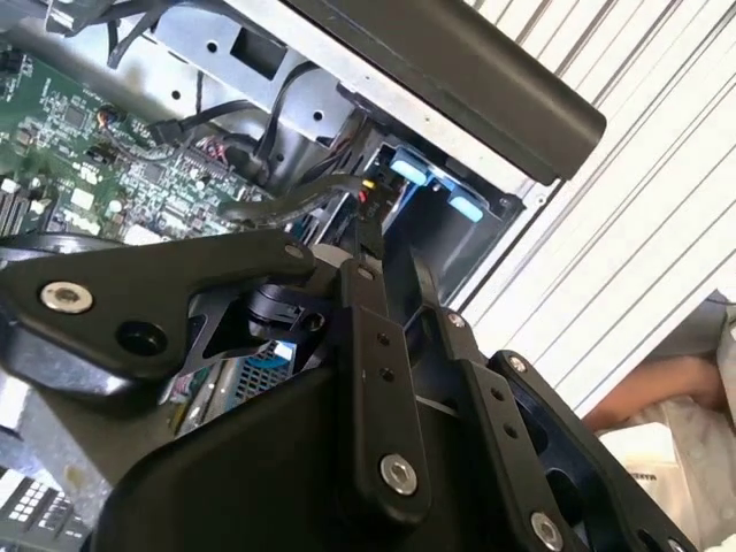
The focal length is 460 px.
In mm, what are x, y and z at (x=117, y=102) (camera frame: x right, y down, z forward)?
(-173, -120, 314)

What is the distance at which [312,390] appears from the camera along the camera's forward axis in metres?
0.081

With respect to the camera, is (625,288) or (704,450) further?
(704,450)

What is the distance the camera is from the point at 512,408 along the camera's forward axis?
8.9 cm

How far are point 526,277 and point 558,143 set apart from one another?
0.238 m

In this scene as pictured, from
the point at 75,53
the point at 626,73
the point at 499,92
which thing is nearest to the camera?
the point at 499,92

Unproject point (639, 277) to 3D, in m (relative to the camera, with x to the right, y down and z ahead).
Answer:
(0.249, 0.003, 0.410)

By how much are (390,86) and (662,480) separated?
0.627 metres

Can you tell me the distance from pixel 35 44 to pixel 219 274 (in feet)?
1.044

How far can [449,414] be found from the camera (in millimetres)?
90

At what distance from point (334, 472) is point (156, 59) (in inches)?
12.81

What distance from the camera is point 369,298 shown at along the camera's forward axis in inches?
4.37

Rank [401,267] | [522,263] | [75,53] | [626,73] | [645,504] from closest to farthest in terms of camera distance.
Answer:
[645,504], [401,267], [75,53], [626,73], [522,263]

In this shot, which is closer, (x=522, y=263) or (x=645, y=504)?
(x=645, y=504)

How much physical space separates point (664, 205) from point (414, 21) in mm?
322

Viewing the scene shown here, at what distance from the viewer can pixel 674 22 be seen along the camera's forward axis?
0.323 metres

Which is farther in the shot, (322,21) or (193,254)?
(322,21)

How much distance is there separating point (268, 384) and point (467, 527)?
0.238 metres

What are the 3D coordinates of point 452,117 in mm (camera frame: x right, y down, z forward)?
(34, -62, 178)

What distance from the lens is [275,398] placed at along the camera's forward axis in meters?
0.076

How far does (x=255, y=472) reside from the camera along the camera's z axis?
63 mm

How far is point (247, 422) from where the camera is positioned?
0.069 m

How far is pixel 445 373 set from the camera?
0.337 ft
